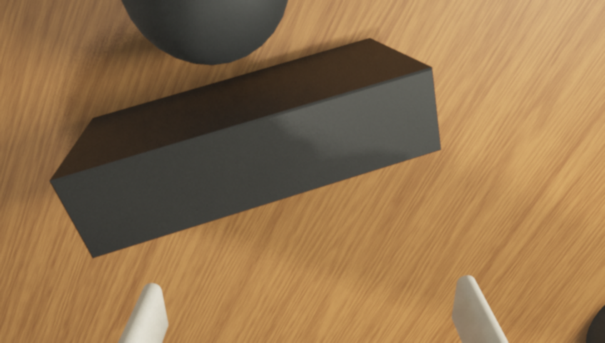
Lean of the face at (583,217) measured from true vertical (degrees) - 90 deg
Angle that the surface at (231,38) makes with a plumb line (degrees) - 53 deg
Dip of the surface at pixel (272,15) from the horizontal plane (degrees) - 53 deg
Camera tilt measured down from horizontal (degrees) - 63 deg
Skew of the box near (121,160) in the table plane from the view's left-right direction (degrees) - 14 deg
